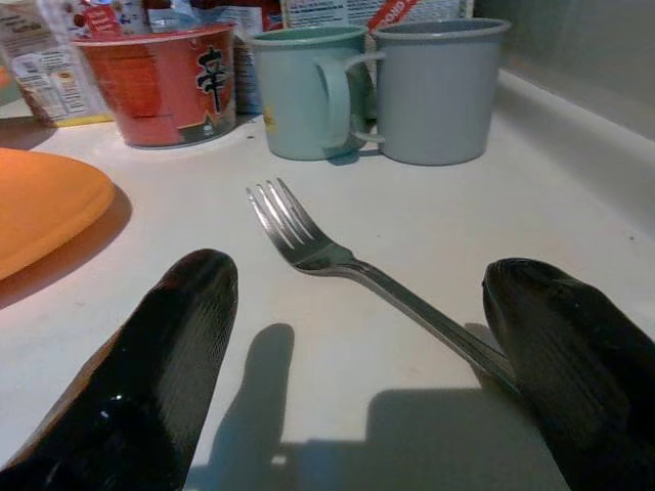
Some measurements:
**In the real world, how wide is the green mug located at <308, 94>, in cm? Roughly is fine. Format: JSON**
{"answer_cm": 8}

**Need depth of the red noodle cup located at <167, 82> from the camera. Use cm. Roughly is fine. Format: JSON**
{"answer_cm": 33}

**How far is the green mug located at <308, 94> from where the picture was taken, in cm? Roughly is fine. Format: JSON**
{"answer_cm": 28}

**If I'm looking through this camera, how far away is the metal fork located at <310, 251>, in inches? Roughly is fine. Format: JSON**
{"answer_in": 8}

